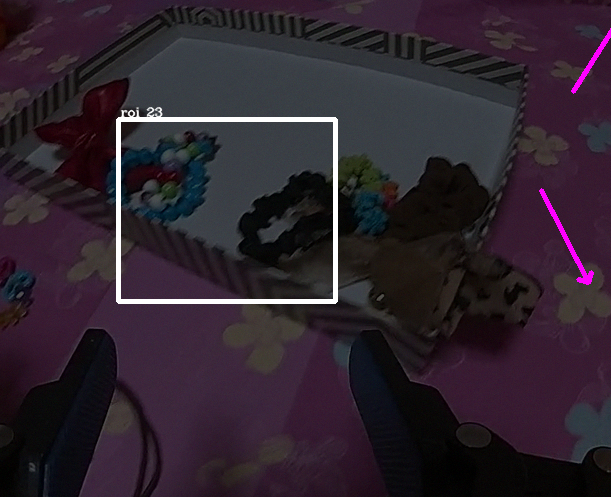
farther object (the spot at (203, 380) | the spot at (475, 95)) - the spot at (475, 95)
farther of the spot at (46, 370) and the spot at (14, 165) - the spot at (14, 165)
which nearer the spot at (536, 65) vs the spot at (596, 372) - the spot at (596, 372)
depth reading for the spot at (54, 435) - 7 cm
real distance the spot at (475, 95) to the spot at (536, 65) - 10 cm
